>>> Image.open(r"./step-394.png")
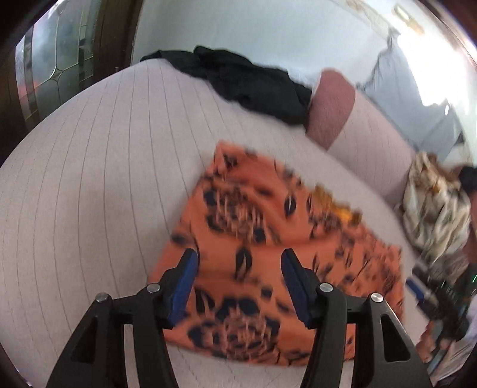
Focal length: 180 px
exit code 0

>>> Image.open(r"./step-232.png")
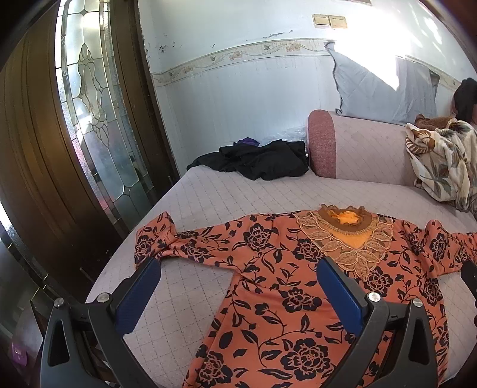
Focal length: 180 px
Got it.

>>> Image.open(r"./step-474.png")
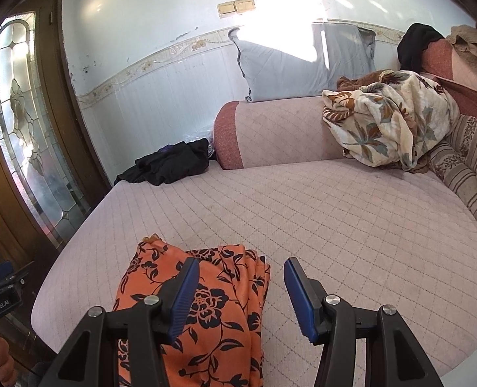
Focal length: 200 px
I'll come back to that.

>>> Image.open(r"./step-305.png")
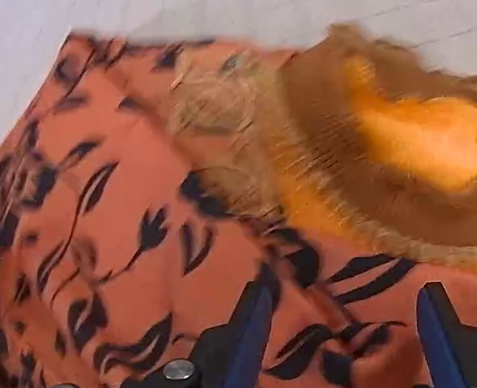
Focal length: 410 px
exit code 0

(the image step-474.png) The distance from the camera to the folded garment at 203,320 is 8.3 inches.
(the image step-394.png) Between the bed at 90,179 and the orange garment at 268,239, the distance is 9.1 inches.
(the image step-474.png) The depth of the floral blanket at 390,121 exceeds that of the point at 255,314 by 7.9 inches.
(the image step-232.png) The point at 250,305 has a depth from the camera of 11.2 inches.
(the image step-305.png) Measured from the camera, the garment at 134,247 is 7.4 inches away.
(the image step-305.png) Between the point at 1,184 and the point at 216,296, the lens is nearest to the point at 216,296.
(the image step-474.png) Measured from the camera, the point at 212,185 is 23.0 inches away.
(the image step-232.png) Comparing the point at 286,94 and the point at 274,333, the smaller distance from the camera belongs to the point at 274,333.
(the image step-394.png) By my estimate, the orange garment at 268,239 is 8.0 inches from the camera.
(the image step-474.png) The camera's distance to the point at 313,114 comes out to 22.4 inches.
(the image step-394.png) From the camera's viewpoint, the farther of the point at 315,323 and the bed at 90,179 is the bed at 90,179.
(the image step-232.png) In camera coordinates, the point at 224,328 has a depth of 9.9 inches.
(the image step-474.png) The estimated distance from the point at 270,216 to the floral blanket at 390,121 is 17.1 inches.
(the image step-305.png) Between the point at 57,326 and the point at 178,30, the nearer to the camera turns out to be the point at 57,326.
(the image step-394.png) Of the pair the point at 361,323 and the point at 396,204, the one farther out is the point at 396,204.
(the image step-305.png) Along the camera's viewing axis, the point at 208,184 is 7.4 inches out.
